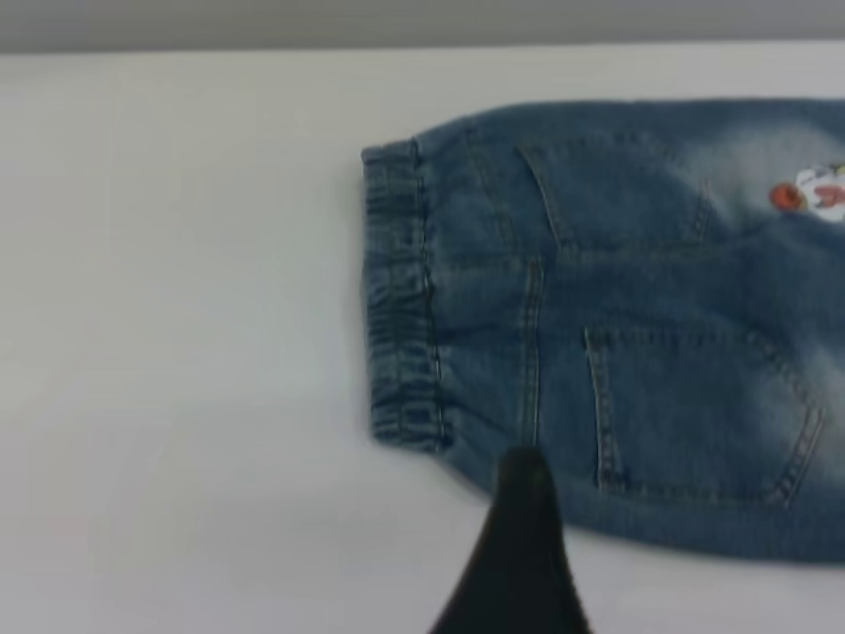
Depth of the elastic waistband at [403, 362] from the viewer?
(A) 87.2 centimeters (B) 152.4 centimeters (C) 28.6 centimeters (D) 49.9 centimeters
(D)
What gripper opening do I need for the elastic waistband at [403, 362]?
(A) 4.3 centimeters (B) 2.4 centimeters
(A)
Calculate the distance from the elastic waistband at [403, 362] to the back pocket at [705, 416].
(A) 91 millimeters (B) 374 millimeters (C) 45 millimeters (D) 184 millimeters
(D)
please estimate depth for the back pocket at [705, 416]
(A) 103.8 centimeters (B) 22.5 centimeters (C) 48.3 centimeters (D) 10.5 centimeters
(C)
